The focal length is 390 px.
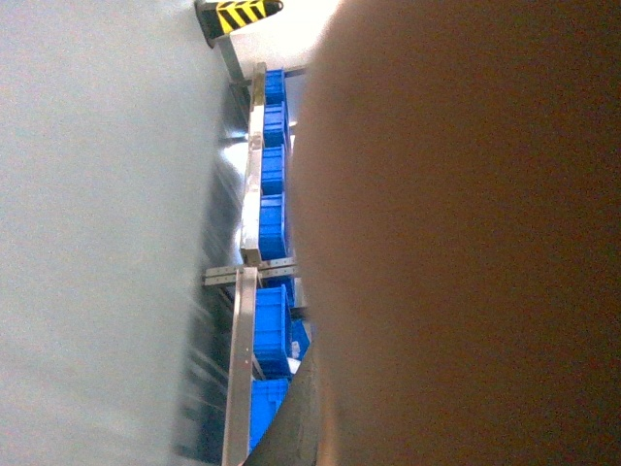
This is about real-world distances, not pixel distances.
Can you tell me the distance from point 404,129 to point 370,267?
0.070 ft

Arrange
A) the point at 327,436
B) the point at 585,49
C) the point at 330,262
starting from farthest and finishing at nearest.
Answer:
the point at 327,436 > the point at 330,262 > the point at 585,49

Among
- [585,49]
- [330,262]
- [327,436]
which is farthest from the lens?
[327,436]

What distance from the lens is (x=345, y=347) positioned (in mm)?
70

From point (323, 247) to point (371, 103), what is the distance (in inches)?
1.00

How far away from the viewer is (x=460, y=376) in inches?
2.16

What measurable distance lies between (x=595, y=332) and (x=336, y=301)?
0.125 feet

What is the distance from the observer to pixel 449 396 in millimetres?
56

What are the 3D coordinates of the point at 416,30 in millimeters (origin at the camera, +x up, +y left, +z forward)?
(31, -14, 56)

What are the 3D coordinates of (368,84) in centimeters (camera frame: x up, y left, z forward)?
(2.4, -0.7, 6.0)

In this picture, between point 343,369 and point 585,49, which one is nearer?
point 585,49

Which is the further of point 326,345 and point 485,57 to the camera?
point 326,345

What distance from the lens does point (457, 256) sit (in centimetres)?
5.4

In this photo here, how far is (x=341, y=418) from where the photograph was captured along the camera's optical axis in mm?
78

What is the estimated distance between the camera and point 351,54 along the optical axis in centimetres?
6.4

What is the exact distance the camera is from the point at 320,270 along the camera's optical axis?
7.2cm

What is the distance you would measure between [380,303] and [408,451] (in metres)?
0.024

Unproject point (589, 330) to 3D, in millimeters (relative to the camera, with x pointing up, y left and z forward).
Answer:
(-11, -35, 50)

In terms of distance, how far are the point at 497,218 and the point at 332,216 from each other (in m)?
0.027

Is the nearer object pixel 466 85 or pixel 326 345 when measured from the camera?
pixel 466 85

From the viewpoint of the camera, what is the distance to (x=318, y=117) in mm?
70

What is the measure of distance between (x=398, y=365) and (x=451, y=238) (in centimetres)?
2.1

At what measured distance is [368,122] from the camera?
2.38 inches
